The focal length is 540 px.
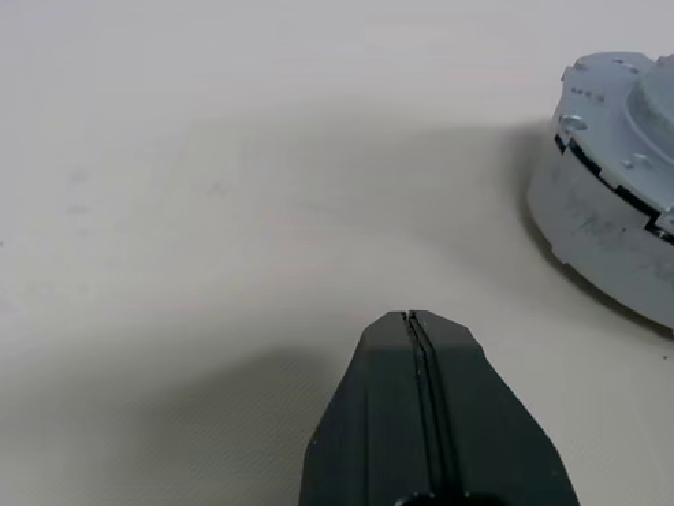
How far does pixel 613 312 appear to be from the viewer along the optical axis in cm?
13.7

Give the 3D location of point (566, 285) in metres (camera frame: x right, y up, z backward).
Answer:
(0.062, -0.009, -0.142)

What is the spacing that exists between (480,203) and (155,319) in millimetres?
98

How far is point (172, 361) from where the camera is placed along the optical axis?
110mm

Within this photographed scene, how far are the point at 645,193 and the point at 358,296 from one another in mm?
67

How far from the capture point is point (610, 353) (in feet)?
0.419

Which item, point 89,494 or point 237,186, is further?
point 237,186

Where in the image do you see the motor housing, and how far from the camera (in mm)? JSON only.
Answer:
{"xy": [624, 249], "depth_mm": 120}

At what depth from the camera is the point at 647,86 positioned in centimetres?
13.2

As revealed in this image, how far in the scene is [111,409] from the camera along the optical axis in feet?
0.331

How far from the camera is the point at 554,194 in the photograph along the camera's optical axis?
0.134 m

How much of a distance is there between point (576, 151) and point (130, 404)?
111 mm

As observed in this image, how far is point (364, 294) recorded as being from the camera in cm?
13.0

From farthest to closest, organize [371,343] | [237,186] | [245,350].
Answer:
[237,186]
[245,350]
[371,343]

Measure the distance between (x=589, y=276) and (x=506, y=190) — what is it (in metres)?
0.044

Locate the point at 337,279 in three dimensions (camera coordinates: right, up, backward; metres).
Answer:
(0.000, -0.007, -0.133)

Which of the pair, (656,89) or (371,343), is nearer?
(371,343)

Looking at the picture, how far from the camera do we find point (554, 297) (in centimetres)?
13.9
